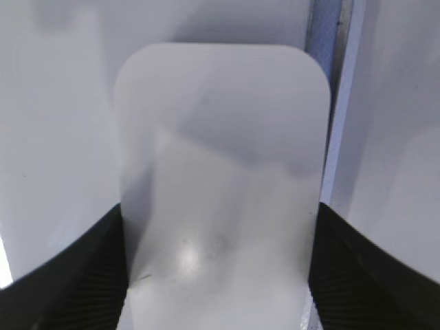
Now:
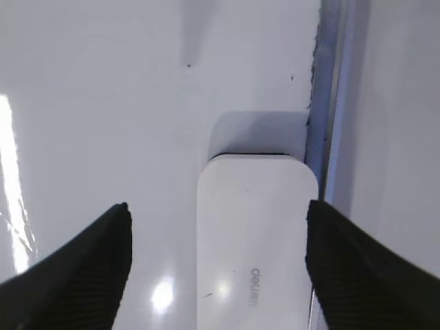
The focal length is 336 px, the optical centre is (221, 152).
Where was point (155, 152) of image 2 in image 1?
[41, 42]
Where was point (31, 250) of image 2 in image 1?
out of view
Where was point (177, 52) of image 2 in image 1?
out of view
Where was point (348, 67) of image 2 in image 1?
out of view
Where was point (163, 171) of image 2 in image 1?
[61, 77]
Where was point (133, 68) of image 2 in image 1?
out of view
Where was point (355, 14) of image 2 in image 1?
out of view
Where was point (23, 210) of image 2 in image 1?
out of view
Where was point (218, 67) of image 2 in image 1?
out of view
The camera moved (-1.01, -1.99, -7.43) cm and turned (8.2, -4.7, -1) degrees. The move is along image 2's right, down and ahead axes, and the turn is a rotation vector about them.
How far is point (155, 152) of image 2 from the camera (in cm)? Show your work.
Match in image 1: (41, 42)
Lens distortion: small
Corrected for the turn = (41, 42) rotated by (-8.2, 4.7, 1) degrees = (82, 94)
Parallax in x = 82 - 155 = -73 px
Pixels from centre = 82 - 221 = -139 px
Depth = (focal length · move right - pixels from centre · move ahead) / parallax = (336 · (-1.01) - (-139) · (-7.43)) / (-73) = (-339.36 - 1032.77) / (-73) = -1372.13 / (-73) = 18.8 cm
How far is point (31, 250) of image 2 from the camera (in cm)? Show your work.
Match in image 1: out of view, so can't triangulate
Depth ≈ 21.0 cm
